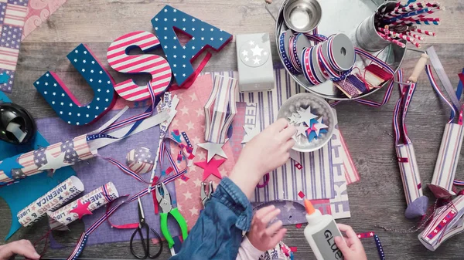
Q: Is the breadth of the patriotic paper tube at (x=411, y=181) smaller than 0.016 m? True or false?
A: false
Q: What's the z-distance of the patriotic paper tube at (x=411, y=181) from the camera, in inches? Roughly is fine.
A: Maybe 42 in.
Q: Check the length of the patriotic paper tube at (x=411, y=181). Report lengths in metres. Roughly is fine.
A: close to 0.14 m
